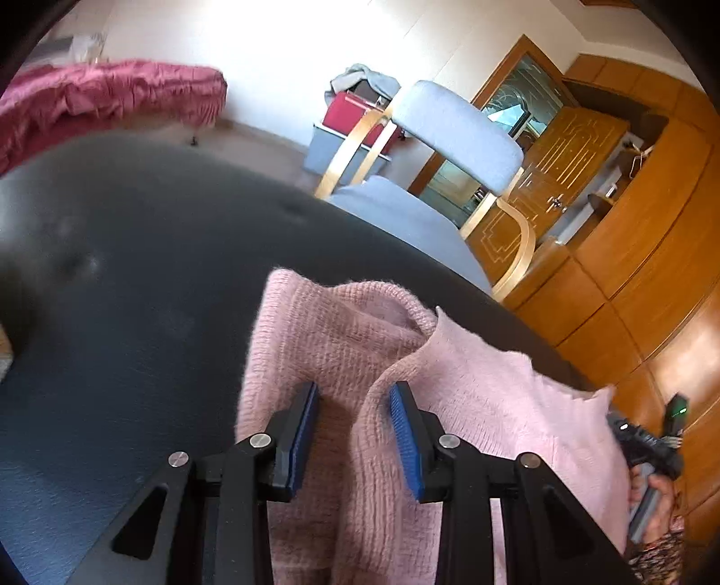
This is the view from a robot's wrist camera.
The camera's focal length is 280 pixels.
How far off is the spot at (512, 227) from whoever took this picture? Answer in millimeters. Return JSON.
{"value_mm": 2088}

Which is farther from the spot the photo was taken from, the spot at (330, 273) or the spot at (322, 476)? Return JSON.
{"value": "spot at (330, 273)"}

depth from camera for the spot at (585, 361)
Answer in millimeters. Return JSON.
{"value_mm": 1035}

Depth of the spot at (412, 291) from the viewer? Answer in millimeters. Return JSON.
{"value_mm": 247}

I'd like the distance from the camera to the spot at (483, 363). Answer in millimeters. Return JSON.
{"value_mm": 185}

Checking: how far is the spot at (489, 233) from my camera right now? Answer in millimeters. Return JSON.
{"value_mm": 2380}

